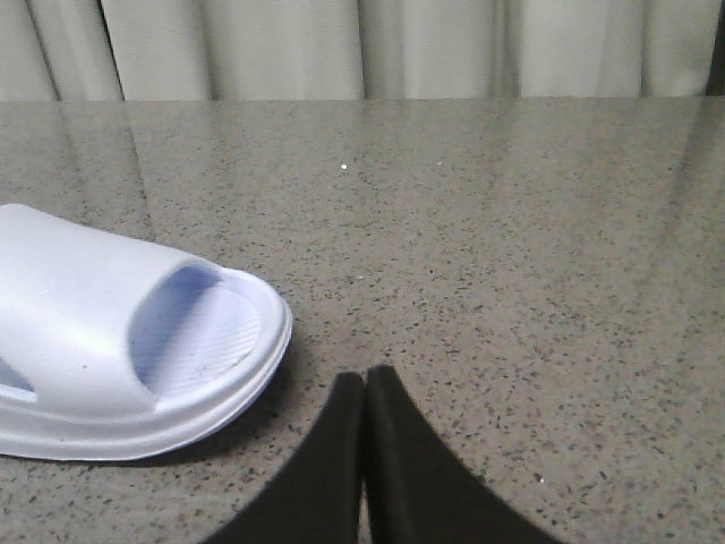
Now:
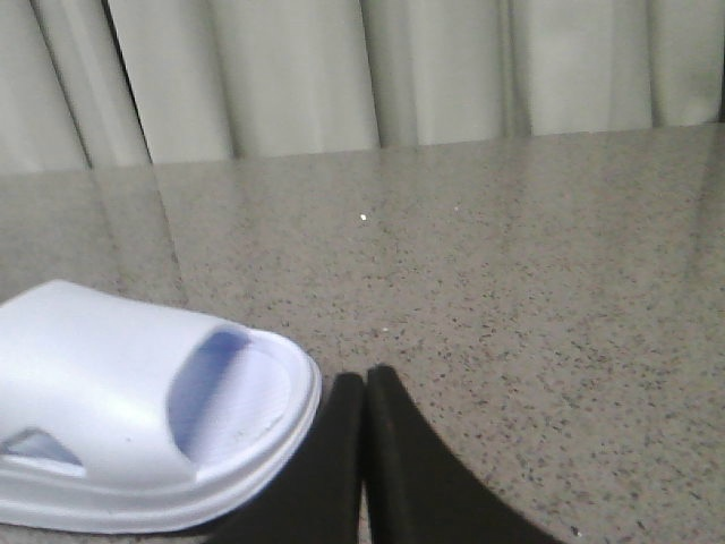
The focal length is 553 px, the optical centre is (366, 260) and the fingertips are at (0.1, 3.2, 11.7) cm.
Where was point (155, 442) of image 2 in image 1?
[114, 371]
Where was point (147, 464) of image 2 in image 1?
[104, 392]
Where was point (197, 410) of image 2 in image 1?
[161, 344]
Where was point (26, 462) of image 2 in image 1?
out of view
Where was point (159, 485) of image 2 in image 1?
[116, 414]
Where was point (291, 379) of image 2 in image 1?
[261, 318]
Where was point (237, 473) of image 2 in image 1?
[200, 406]
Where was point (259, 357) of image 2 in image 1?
[229, 295]
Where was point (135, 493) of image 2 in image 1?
[90, 421]
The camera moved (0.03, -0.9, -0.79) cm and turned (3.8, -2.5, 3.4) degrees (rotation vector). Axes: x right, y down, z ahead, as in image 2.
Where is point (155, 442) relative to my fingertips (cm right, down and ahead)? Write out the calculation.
In image 1: (114, 371)
Lens distortion: small
Corrected for the turn = (114, 371) rotated by (-3.8, 2.5, -3.4) degrees = (147, 421)
Shift in y = 421 - 442 = -21 px
Pixels from centre = 421 - 260 = 161 px
Depth = (focal length · move down - pixels from centre · move ahead) / shift = (553 · (-0.9) - 161 · (-0.79)) / (-21) = (-497.7 - (-127.19)) / (-21) = -370.51 / (-21) = 17.6 cm
Right of the camera = (x - centre x) · depth / focal length = (155 - 366) · 17.6 / 553 = -6.7 cm
Down from the camera = (y - centre y) · depth / focal length = (442 - 260) · 17.6 / 553 = 5.8 cm
Offset = (right, down, depth) - fingertips = (-6.7, 5.8, 17.6) - (0.1, 3.2, 11.7) = (-6.8, 2.6, 5.9) cm
Between the fingers? no
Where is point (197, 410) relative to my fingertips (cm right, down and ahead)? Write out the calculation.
In image 1: (161, 344)
Lens distortion: small
Corrected for the turn = (161, 344) rotated by (-3.8, 2.5, -3.4) degrees = (192, 392)
Shift in y = 392 - 410 = -18 px
Pixels from centre = 392 - 260 = 132 px
Depth = (focal length · move down - pixels from centre · move ahead) / shift = (553 · (-0.9) - 132 · (-0.79)) / (-18) = (-497.7 - (-104.28)) / (-18) = -393.42 / (-18) = 21.9 cm
Right of the camera = (x - centre x) · depth / focal length = (197 - 366) · 21.9 / 553 = -6.7 cm
Down from the camera = (y - centre y) · depth / focal length = (410 - 260) · 21.9 / 553 = 5.9 cm
Offset = (right, down, depth) - fingertips = (-6.7, 5.9, 21.9) - (0.1, 3.2, 11.7) = (-6.8, 2.7, 10.2) cm
Between the fingers? no
